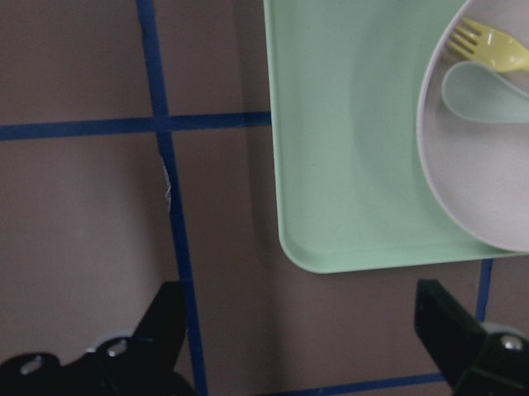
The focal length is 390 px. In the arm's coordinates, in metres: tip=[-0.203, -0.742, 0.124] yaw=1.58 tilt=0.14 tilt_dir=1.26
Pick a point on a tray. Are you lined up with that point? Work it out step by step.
Tray: at (348, 164)
Where the gripper would land: (268, 209)
Gap right in the image ~ 0.057 m
Gap up in the image ~ 0.030 m
Image right, in the arm's axes = (cos(yaw), sin(yaw)) = (cos(1.58), sin(1.58)) = (-0.009, 1.000)
Image up, in the arm's axes = (-sin(yaw), cos(yaw)) = (-1.000, -0.009)
Move = gap right * image right + gap up * image up = 0.057 * (-0.009, 1.000) + 0.030 * (-1.000, -0.009) = (-0.031, 0.057) m
Goal = tip + move = (-0.203, -0.742) + (-0.031, 0.057) = (-0.234, -0.685) m
Length of the move = sqrt((-0.031)**2 + 0.057**2) = 0.065 m
Lined up (within 0.02 m)? 0.065 >= 0.02, so no
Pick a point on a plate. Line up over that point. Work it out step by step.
Plate: at (479, 181)
Where the gripper would land: (268, 209)
Gap right in the image ~ 0.157 m
Gap up in the image ~ 0.015 m
Image right, in the arm's axes = (cos(yaw), sin(yaw)) = (cos(1.58), sin(1.58)) = (-0.009, 1.000)
Image up, in the arm's axes = (-sin(yaw), cos(yaw)) = (-1.000, -0.009)
Move = gap right * image right + gap up * image up = 0.157 * (-0.009, 1.000) + 0.015 * (-1.000, -0.009) = (-0.016, 0.157) m
Goal = tip + move = (-0.203, -0.742) + (-0.016, 0.157) = (-0.219, -0.585) m
Length of the move = sqrt((-0.016)**2 + 0.157**2) = 0.158 m
Already lined up (within 0.02 m)? 0.158 >= 0.02, so no
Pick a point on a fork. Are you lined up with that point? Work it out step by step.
Fork: at (492, 50)
Where the gripper would land: (268, 209)
Gap right in the image ~ 0.149 m
Gap up in the image ~ 0.105 m
Image right, in the arm's axes = (cos(yaw), sin(yaw)) = (cos(1.58), sin(1.58)) = (-0.009, 1.000)
Image up, in the arm's axes = (-sin(yaw), cos(yaw)) = (-1.000, -0.009)
Move = gap right * image right + gap up * image up = 0.149 * (-0.009, 1.000) + 0.105 * (-1.000, -0.009) = (-0.106, 0.148) m
Goal = tip + move = (-0.203, -0.742) + (-0.106, 0.148) = (-0.309, -0.594) m
Length of the move = sqrt((-0.106)**2 + 0.148**2) = 0.182 m
Lined up (within 0.02 m)? 0.182 >= 0.02, so no
